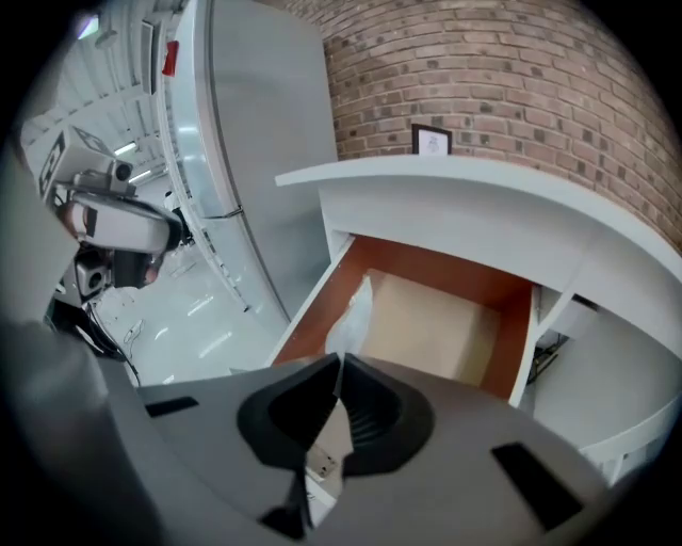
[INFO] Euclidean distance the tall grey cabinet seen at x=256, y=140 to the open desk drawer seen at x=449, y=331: 26.4 inches
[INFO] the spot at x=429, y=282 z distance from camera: 10.9 inches
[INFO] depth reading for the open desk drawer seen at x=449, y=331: 9.2 inches
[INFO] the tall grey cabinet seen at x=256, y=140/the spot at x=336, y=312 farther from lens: the tall grey cabinet seen at x=256, y=140
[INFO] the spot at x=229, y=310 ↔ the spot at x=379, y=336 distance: 51.7 inches
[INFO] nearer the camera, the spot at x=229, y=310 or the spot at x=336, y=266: the spot at x=336, y=266
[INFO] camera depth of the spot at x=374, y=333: 11.1 inches
